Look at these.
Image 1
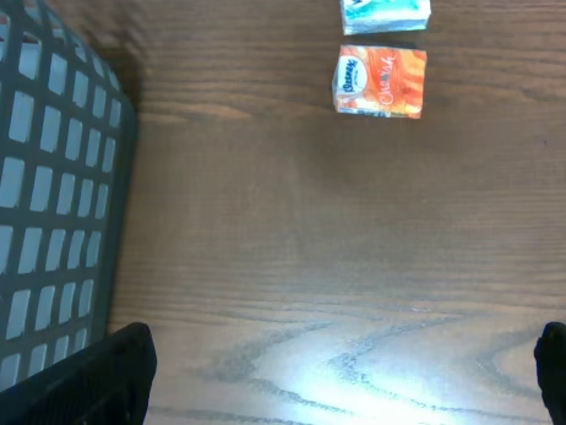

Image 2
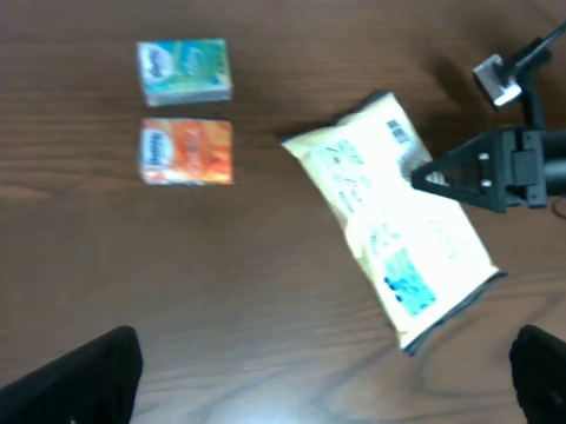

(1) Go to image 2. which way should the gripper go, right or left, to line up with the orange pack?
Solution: left
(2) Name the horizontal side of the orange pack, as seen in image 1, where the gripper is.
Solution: left
